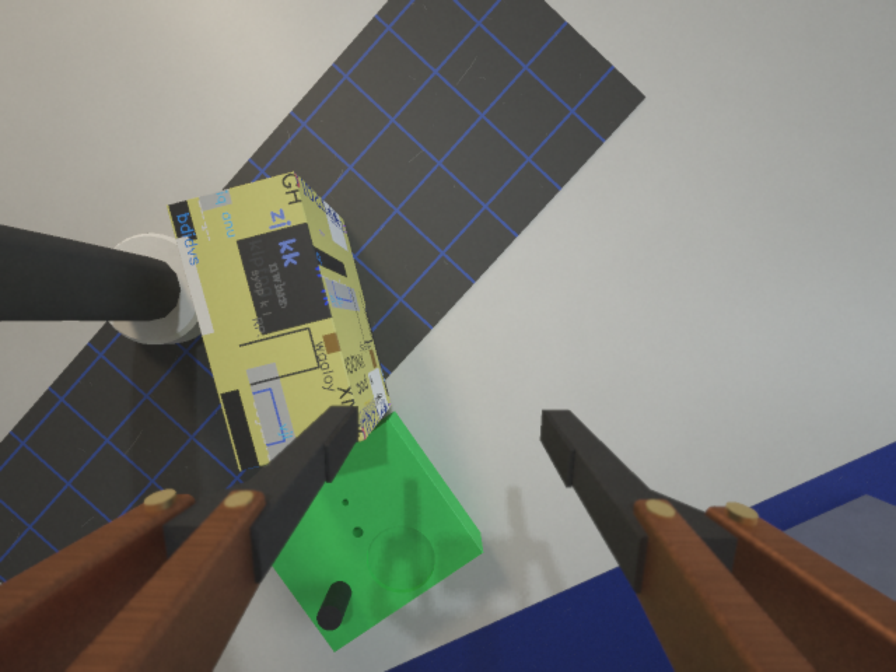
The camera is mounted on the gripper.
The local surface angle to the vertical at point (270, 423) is 90°.
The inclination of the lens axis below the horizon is 88°.
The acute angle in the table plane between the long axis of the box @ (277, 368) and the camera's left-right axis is 76°.
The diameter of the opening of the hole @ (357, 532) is 0.9 centimetres.
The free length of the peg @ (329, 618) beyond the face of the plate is 2.3 centimetres.
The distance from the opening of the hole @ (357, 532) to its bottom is 1.1 centimetres.
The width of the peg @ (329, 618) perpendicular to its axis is 1.9 centimetres.
